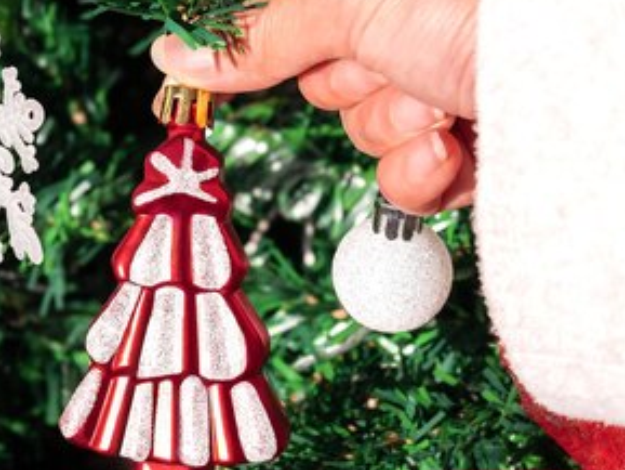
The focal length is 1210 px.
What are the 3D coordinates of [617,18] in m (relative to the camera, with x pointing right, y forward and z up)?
(0.09, 0.36, 0.06)

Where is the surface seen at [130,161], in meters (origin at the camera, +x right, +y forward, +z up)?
(-0.10, 0.65, 0.04)

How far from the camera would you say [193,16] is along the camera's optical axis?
16.4 inches

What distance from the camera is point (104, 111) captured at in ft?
2.19

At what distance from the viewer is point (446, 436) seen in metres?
0.52

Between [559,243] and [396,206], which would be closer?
[559,243]

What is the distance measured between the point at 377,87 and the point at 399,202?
5 cm

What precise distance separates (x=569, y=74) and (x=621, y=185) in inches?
1.4

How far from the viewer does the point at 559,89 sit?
37cm

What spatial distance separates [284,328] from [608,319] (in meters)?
0.25

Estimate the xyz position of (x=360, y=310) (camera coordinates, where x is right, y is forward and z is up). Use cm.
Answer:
(2, 45, -3)

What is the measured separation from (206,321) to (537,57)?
0.15m

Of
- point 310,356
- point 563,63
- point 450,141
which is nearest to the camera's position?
point 563,63

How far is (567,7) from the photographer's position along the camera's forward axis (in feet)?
1.19

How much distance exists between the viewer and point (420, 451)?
20.5 inches

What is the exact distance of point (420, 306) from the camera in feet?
1.49

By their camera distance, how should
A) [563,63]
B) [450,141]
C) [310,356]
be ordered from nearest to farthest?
[563,63] → [450,141] → [310,356]

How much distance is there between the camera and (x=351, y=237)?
1.53ft

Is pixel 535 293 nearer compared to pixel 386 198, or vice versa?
pixel 535 293

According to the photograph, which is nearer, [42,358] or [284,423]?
[284,423]

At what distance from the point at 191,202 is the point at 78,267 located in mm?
276

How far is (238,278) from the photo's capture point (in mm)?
434

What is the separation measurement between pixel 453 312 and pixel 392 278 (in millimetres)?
136
